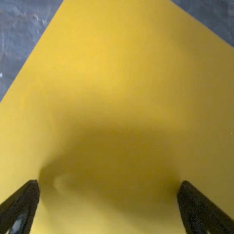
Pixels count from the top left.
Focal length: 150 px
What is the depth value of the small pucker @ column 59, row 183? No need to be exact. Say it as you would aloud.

Ninety-nine millimetres

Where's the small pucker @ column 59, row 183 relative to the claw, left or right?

Left

